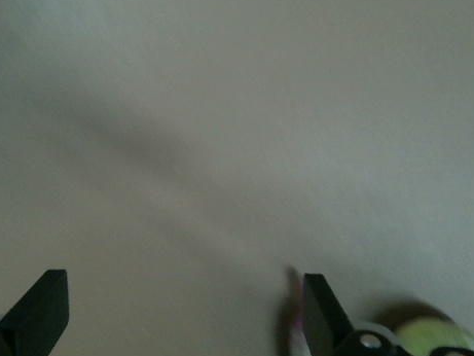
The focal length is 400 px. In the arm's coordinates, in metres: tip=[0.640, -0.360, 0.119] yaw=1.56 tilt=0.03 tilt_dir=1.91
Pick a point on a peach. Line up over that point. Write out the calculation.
Peach: pixel (439, 337)
Spot straight below the gripper: (191, 219)
Gap right in the picture: about 0.165 m
Gap up in the picture: about -0.077 m
Picture right, in the arm's axes = (cos(yaw), sin(yaw)) = (cos(1.56), sin(1.56)) = (0.011, 1.000)
Picture up, in the arm's axes = (-sin(yaw), cos(yaw)) = (-1.000, 0.011)
Move = gap right * picture right + gap up * picture up = 0.165 * (0.011, 1.000) + (-0.077) * (-1.000, 0.011) = (0.079, 0.164) m
Goal = tip + move = (0.640, -0.360) + (0.079, 0.164) = (0.719, -0.196) m
Distance to move = sqrt(0.079^2 + 0.164^2) = 0.182 m
Lined up already (within 0.02 m)? 0.182 >= 0.02, so no
